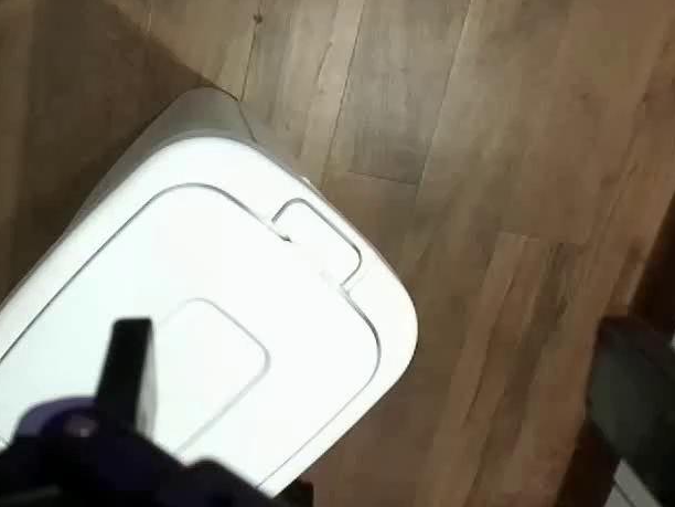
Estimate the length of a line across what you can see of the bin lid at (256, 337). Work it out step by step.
Real size ~ 29.8 cm
Opposite edges: (46, 304), (379, 357)
Apparent size = sqrt((379 - 46)**2 + (357 - 304)**2) = 337 px
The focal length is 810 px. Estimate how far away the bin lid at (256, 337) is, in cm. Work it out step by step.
Depth = focal length * real size / apparent size = 810 * 29.8 / 337 = 71.6 cm
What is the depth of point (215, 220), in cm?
68.3
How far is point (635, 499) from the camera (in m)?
1.29
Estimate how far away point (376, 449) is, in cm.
143.2
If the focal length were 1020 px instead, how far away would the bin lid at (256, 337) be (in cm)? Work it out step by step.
Depth = focal length * real size / apparent size = 1020 * 29.8 / 337 = 90.2 cm
